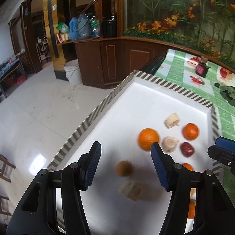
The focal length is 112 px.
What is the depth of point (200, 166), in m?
0.152
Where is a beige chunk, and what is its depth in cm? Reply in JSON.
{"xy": [128, 190], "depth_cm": 10.9}
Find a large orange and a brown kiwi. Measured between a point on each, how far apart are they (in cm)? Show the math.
Large orange: at (148, 138), depth ≈ 15.5 cm
Brown kiwi: at (124, 168), depth ≈ 15.0 cm
Offset across the image ≈ 5.5 cm
Depth offset = 15.5 - 15.0 = 0.5 cm
Total distance = √(offset across the image² + depth offset²) = √(5.5² + 0.5²) = 5.5 cm
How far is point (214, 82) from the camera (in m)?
0.375
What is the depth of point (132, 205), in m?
0.117
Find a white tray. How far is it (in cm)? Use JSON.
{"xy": [172, 86], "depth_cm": 24.7}
